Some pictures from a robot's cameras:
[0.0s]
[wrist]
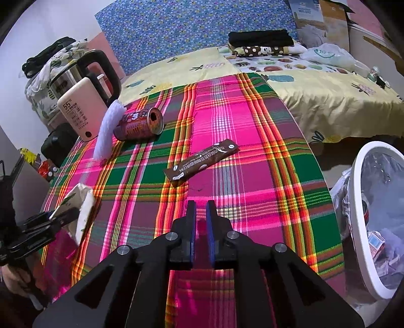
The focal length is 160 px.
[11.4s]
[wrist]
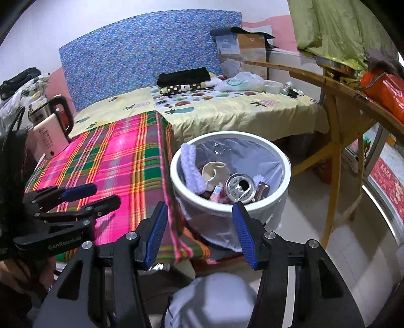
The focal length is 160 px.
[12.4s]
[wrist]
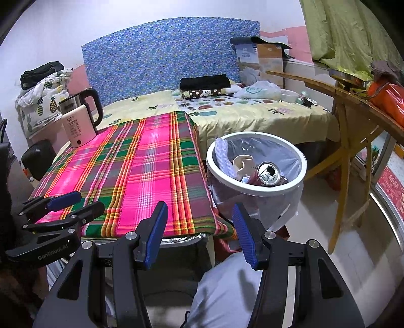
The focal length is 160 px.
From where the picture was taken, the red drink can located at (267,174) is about 25.7 centimetres away.
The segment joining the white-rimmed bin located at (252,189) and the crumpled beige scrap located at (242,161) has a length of 11.9 centimetres.
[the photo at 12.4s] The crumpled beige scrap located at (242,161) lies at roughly 35.9 centimetres from the camera.
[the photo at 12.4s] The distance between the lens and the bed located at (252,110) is 81.8 centimetres.
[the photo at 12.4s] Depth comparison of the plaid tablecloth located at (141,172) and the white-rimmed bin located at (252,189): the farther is the plaid tablecloth.
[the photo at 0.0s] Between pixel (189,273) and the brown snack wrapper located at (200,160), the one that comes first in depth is pixel (189,273).
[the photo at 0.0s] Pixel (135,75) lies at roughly 102.7 centimetres from the camera.
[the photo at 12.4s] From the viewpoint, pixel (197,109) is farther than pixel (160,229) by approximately 79.5 centimetres.
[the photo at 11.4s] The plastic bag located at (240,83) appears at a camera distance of 95.3 centimetres.
